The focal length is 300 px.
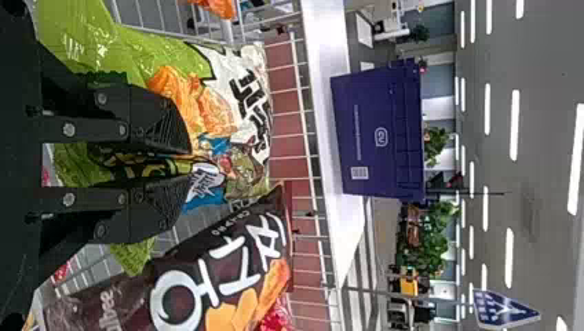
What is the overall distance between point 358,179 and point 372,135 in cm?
19.4

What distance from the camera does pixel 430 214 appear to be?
330.38 inches

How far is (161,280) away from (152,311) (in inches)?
0.77

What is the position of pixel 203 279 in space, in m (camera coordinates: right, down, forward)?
(-0.067, 0.087, 0.226)

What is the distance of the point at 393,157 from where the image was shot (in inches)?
44.61

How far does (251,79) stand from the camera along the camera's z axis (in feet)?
0.928

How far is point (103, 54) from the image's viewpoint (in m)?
0.152

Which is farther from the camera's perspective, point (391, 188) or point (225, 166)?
point (391, 188)

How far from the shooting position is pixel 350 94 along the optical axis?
113.8 centimetres

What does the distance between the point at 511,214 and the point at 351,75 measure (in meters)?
5.325

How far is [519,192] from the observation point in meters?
4.602

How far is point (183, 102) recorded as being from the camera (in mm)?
200

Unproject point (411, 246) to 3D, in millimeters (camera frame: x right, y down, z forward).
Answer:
(3260, 2243, 8144)

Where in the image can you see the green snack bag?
(90, 32)

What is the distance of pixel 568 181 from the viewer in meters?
3.210

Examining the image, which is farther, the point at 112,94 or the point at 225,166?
the point at 225,166

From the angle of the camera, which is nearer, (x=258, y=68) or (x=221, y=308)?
(x=221, y=308)

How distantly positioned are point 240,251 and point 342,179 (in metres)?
1.027
